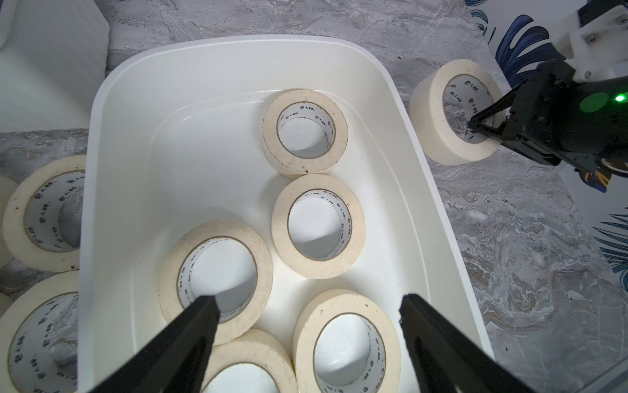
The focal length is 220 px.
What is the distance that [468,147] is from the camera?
290 millimetres

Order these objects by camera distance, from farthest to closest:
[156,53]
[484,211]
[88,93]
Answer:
1. [484,211]
2. [88,93]
3. [156,53]

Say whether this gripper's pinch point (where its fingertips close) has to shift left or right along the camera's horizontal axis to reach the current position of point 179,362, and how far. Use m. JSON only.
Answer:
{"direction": "left", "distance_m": 0.046}

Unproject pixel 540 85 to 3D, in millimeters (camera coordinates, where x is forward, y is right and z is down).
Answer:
(242, 255, -102)

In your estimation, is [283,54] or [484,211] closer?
[283,54]

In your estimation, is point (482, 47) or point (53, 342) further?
point (482, 47)

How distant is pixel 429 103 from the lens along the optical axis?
0.938 feet

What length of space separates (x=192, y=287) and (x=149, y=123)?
7.53 inches

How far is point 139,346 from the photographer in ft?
0.69

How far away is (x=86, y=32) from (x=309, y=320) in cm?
41.2

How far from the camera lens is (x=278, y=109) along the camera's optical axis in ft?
0.97

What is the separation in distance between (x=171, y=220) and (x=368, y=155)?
27.8 centimetres

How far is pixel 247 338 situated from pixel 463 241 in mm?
319

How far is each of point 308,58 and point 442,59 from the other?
0.986 feet

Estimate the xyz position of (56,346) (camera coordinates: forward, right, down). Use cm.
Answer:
(22.4, -25.6, 15.4)

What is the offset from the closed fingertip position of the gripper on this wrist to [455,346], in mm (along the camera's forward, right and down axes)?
(-25, 47, -2)

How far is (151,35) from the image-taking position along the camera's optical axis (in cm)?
33.5

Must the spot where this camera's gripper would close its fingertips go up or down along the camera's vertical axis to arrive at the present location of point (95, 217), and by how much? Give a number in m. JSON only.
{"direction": "up", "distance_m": 0.024}

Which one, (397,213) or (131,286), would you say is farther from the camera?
(397,213)

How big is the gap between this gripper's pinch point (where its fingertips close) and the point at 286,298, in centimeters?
19.4

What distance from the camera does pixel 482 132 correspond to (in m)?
0.30

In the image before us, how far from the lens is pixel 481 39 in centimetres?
45.9

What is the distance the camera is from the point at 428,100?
28.8cm

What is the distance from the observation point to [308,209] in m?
0.30

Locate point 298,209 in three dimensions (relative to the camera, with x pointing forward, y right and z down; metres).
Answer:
(0.302, -0.015, 0.031)

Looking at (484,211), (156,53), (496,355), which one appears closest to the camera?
(156,53)

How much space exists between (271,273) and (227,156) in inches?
6.27
